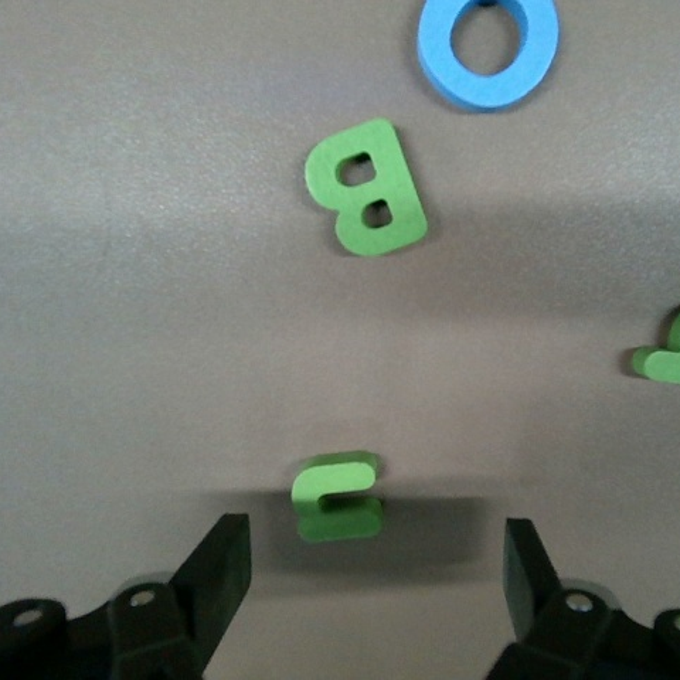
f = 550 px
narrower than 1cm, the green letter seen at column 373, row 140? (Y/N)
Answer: N
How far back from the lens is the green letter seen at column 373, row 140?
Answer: approximately 13.4cm
